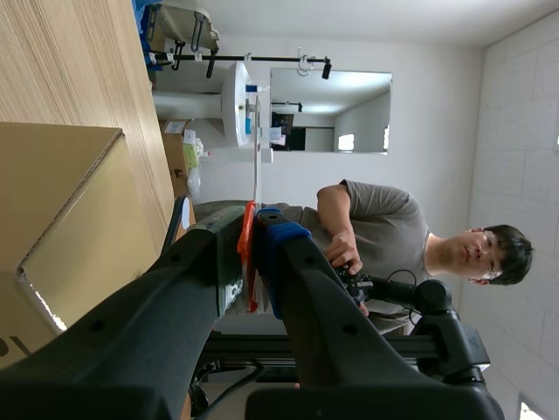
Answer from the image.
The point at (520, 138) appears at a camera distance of 2.01 m.
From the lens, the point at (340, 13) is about 1.91 m away.
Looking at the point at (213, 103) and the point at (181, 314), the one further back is the point at (213, 103).
